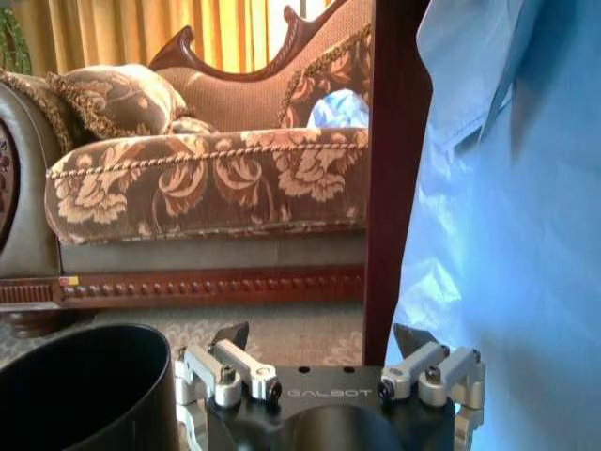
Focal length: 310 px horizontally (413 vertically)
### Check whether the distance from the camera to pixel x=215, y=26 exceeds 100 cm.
Yes

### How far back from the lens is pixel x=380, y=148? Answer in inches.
22 in

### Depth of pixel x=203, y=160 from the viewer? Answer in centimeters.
84 cm

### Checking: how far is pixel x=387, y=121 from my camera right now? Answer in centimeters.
56 cm

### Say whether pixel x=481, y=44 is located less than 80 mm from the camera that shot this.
No

